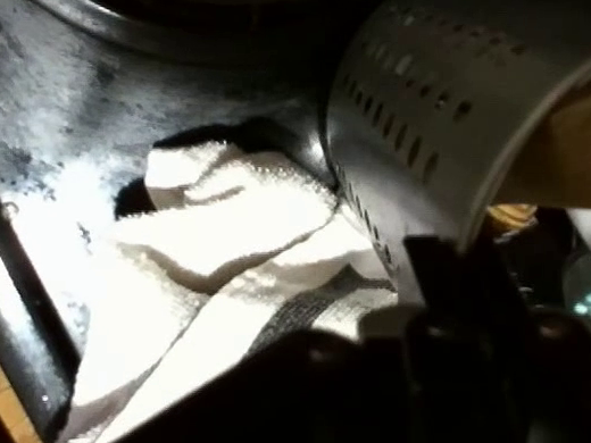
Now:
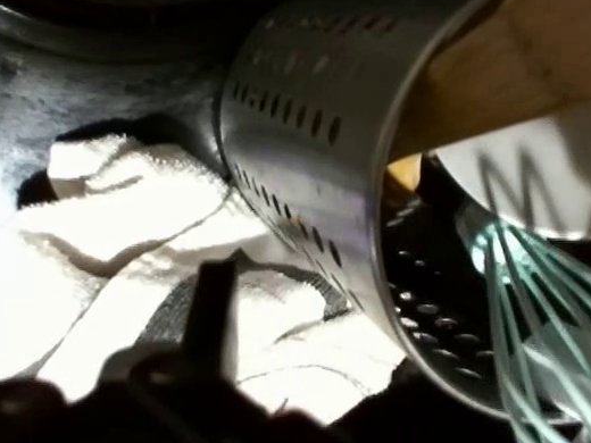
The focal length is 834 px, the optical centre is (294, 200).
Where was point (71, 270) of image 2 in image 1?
[169, 286]
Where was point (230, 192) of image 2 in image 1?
[338, 203]
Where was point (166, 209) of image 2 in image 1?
[270, 221]
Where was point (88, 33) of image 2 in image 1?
[188, 34]
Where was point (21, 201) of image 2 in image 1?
[118, 211]
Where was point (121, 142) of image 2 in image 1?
[221, 149]
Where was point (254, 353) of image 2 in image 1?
hidden
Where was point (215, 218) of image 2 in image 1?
[322, 232]
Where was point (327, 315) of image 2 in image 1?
hidden
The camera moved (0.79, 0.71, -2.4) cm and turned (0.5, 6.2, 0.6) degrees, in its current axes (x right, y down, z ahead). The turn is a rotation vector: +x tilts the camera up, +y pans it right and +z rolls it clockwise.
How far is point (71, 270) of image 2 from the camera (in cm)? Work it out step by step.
Match in image 1: (169, 286)
Lens distortion: small
With the camera's turn undone = (169, 286) rotated by (-0.5, -6.2, -0.6) degrees = (76, 297)
Disparity in y = 297 - 270 = 27 px
Pixels from centre = 297 - 200 = 97 px
Depth = (focal length · move down - pixels from centre · move ahead) / disparity = (834 · 0.71 - 97 · (-2.4)) / 27 = (592.14 - (-232.8)) / 27 = 824.94 / 27 = 30.6 cm
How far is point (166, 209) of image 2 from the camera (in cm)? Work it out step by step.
Match in image 1: (270, 221)
Lens distortion: small
With the camera's turn undone = (270, 221) rotated by (-0.5, -6.2, -0.6) degrees = (179, 229)
Disparity in y = 229 - 209 = 20 px
Pixels from centre = 229 - 200 = 29 px
Depth = (focal length · move down - pixels from centre · move ahead) / disparity = (834 · 0.71 - 29 · (-2.4)) / 20 = (592.14 - (-69.6)) / 20 = 661.74 / 20 = 33.1 cm
